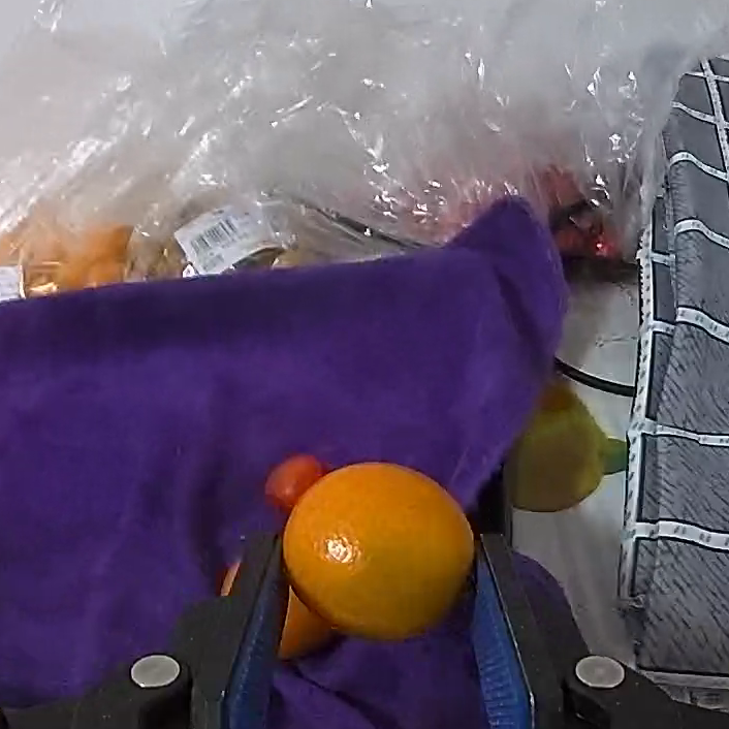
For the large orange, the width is 33 mm.
